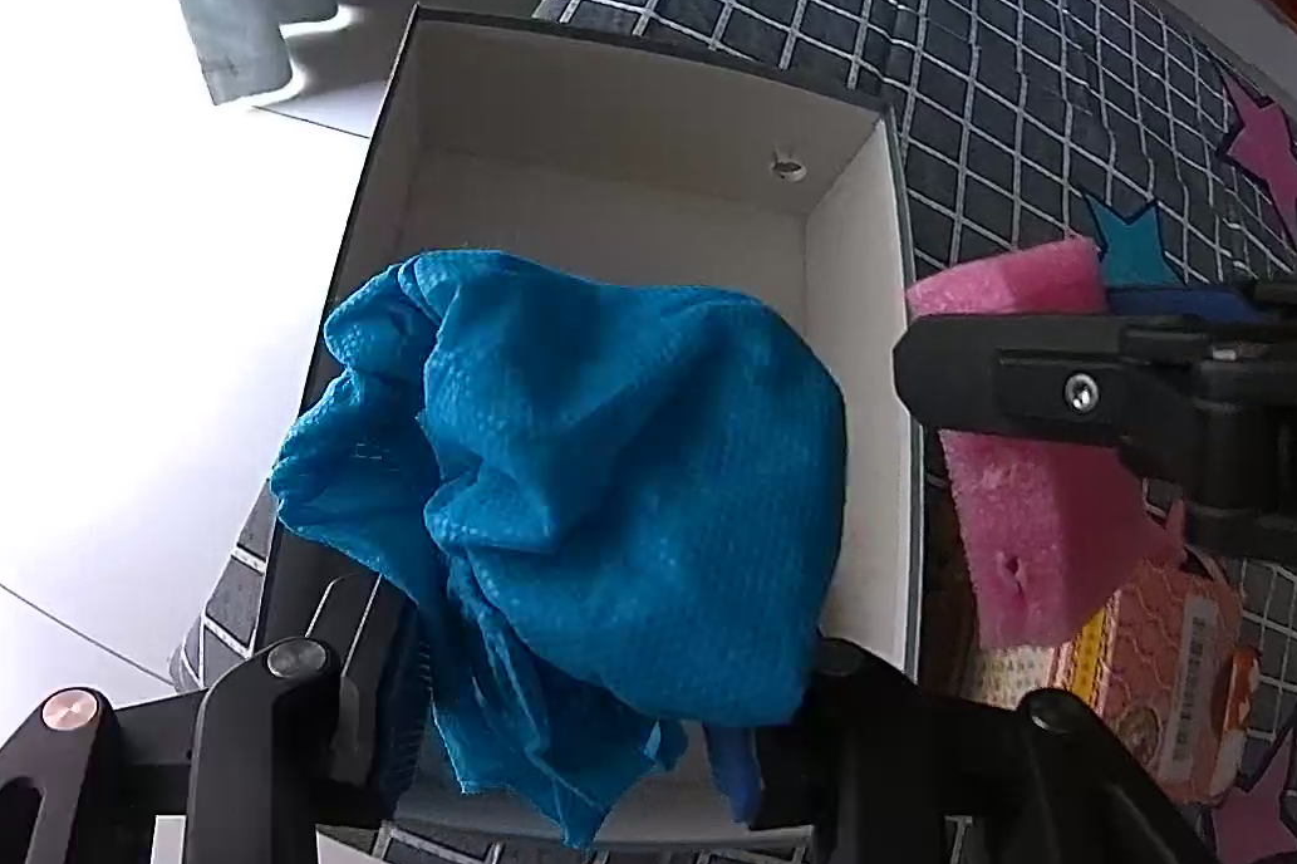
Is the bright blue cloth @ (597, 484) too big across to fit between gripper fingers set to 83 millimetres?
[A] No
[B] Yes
[A] No
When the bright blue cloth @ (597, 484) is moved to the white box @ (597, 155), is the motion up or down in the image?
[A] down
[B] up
[B] up
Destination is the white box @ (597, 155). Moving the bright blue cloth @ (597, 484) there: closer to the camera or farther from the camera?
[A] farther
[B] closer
[A] farther
